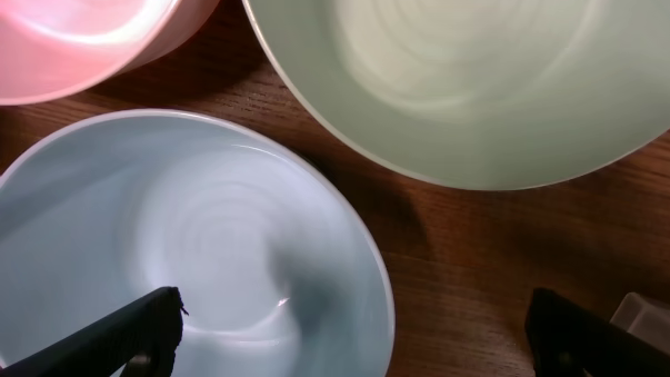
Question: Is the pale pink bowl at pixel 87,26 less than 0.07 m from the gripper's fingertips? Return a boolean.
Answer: false

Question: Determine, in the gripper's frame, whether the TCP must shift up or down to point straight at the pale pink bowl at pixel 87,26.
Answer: up

